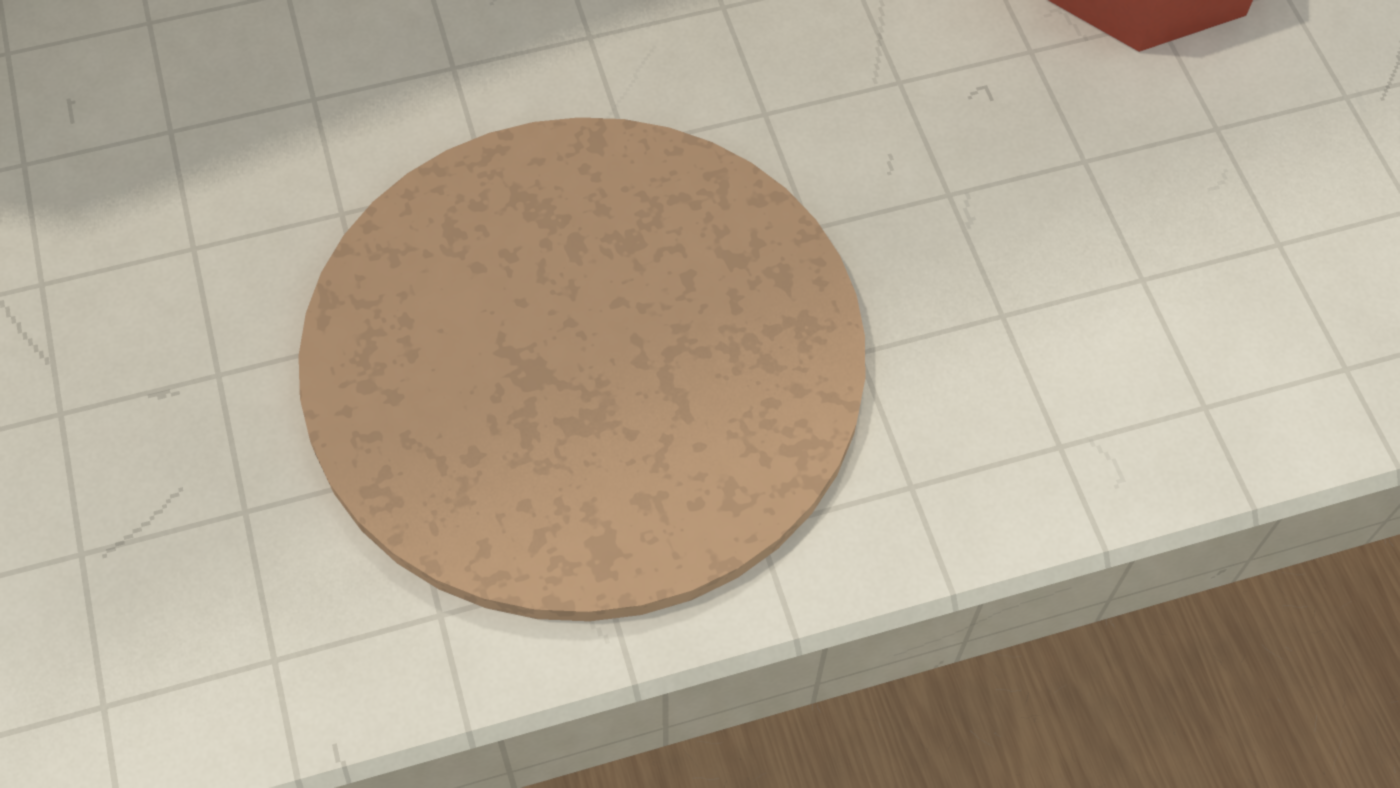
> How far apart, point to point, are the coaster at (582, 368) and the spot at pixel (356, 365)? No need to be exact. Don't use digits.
Four centimetres.
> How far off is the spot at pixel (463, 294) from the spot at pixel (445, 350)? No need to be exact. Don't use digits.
One centimetre.
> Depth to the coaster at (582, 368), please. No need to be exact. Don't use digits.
Twenty-eight centimetres.
